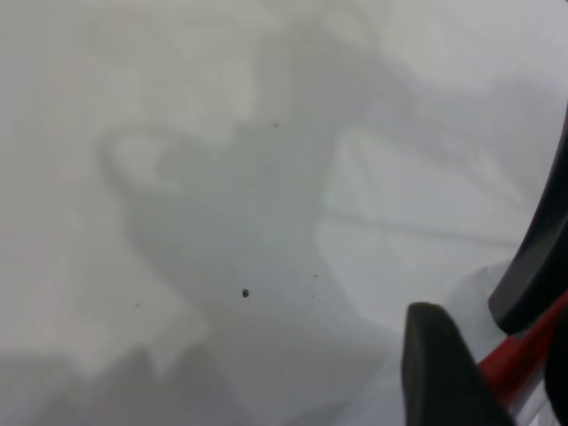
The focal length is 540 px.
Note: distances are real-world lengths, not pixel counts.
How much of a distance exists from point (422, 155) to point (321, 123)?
8.6cm

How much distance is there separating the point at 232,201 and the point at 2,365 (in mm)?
138

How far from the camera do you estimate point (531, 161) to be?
0.457 meters

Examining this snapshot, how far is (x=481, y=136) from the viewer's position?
1.431 feet

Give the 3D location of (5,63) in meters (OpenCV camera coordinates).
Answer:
(-0.141, -0.077, 0.271)

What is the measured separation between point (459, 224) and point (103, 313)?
253 millimetres

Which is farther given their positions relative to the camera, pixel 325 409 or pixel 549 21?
pixel 549 21

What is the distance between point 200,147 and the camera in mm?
312

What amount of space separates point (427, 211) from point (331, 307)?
0.362ft

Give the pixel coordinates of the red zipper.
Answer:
[524,351]

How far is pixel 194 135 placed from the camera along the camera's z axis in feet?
1.026

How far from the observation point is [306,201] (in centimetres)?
33.6

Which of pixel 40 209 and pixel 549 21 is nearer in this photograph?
pixel 40 209

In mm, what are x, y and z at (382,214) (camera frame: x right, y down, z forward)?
(62, -3, 362)

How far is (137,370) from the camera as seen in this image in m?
0.259

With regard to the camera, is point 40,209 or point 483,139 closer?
point 40,209

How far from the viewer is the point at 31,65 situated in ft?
0.911

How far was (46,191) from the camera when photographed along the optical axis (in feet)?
0.861
